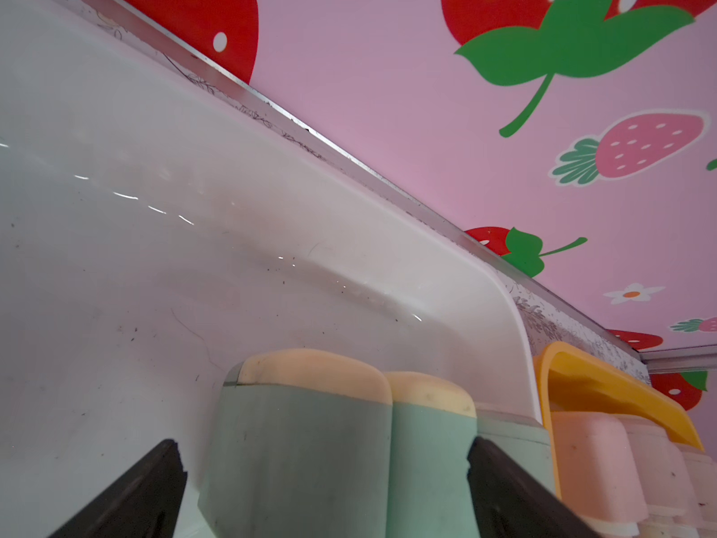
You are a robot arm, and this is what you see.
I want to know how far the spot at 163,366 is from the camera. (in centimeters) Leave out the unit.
14.1
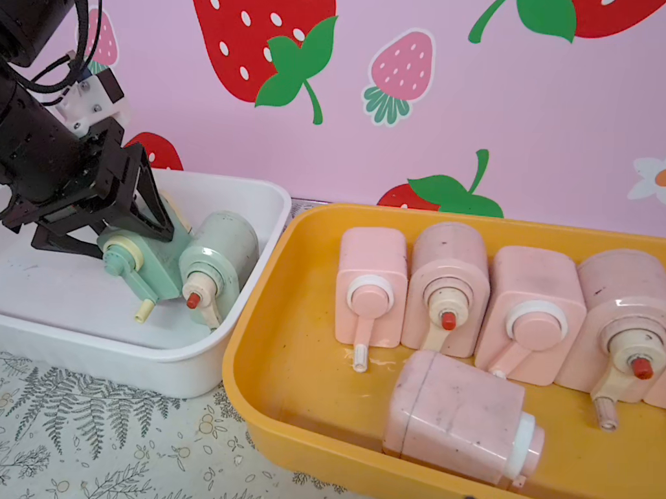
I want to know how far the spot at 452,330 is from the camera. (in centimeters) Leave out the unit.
32.3
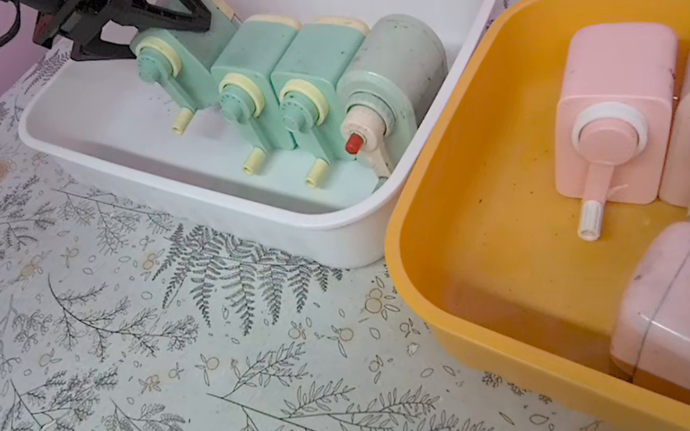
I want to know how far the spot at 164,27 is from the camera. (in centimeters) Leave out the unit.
40.4
